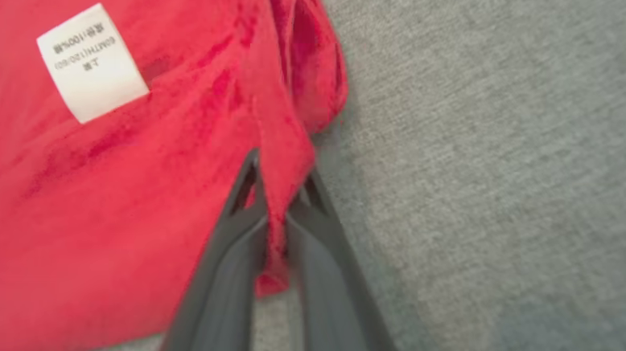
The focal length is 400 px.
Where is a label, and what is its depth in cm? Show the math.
Position in the image: (92, 69)
Edges: (55, 83), (126, 46)
Span in pixels = sqrt((126 - 55)^2 + (83 - 46)^2) = 80 px
True span: about 2.9 cm
Depth = focal length * true span / span in pixels = 400 * 2.9 / 80 = 14.5 cm
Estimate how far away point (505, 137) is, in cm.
9.4
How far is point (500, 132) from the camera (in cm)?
9.5
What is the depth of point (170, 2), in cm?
15.7
